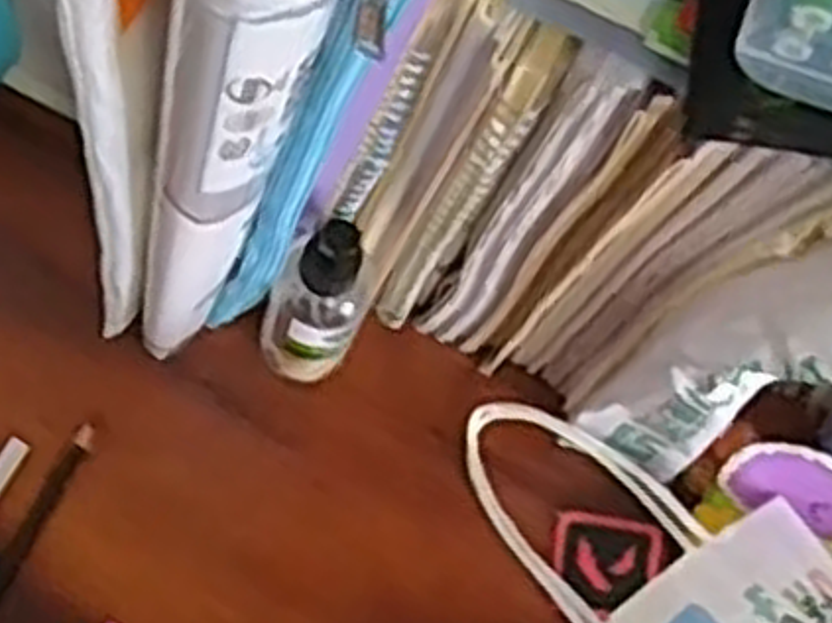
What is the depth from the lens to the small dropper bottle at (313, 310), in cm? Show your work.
Opposite edges: (357, 227), (281, 378)
True span across the view ≈ 6.6 cm
Apparent span = √((357 − 281)² + (378 − 227)²) = 169 px
Focal length ≈ 1390 px
Distance = focal length × true span / apparent span = 1390 × 6.6 / 169 = 54.3 cm
